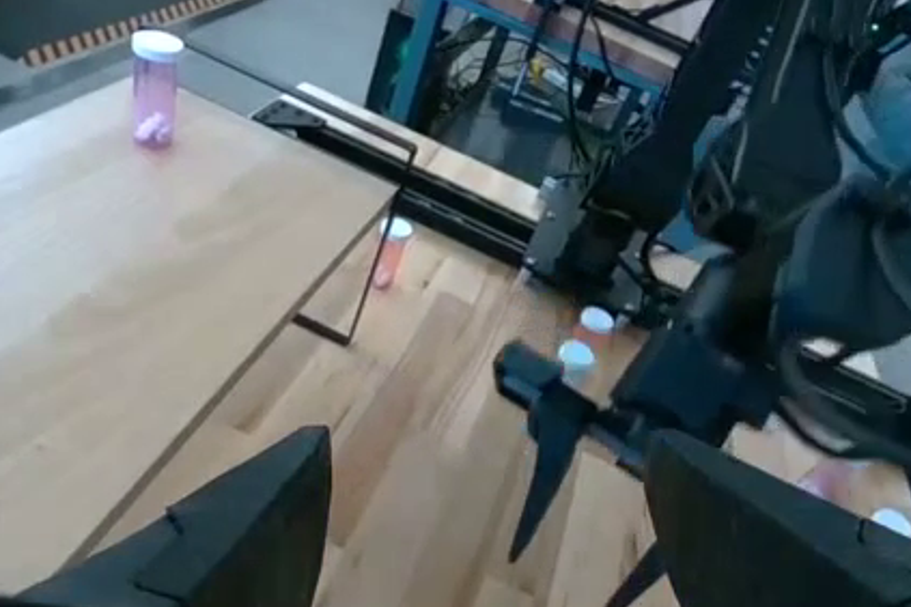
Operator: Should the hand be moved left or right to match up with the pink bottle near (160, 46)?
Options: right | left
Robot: left
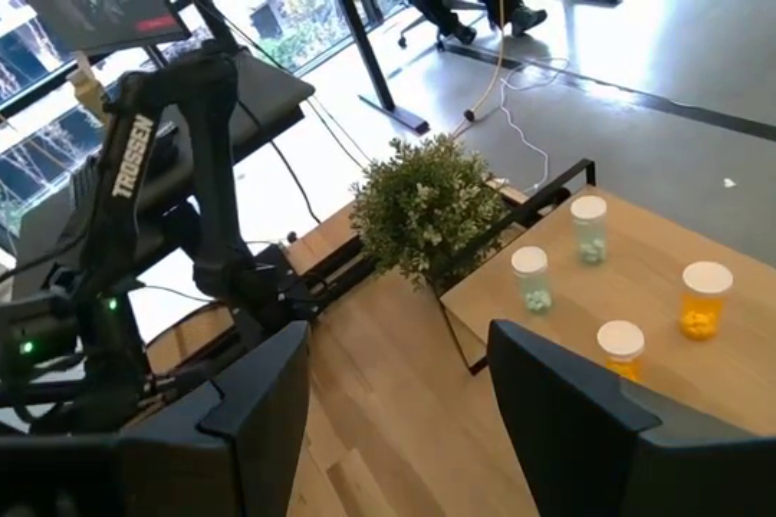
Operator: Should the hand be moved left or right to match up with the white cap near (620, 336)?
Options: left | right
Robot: right
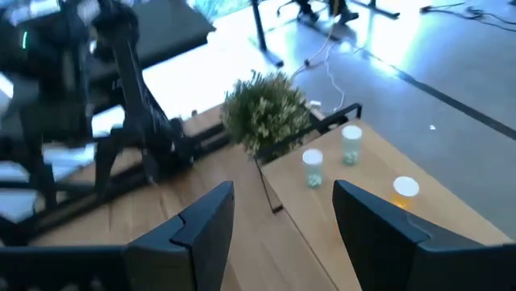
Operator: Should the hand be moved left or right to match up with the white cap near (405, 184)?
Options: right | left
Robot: right
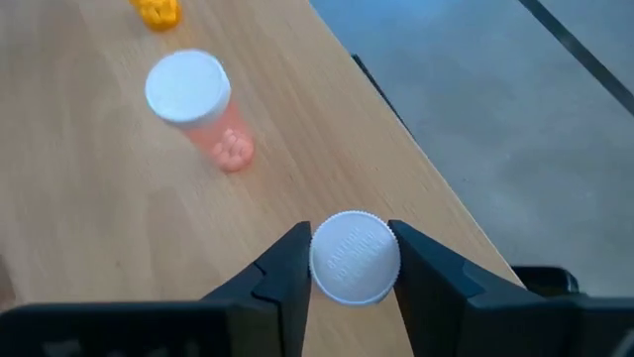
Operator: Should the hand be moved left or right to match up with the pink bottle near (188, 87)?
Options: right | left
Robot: left
